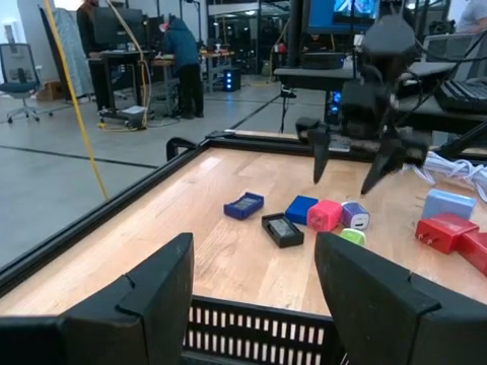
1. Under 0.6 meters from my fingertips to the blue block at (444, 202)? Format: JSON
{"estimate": true}
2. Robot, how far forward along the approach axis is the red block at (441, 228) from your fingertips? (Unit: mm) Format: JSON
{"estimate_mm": 268}
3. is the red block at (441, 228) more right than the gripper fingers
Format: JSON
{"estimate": true}
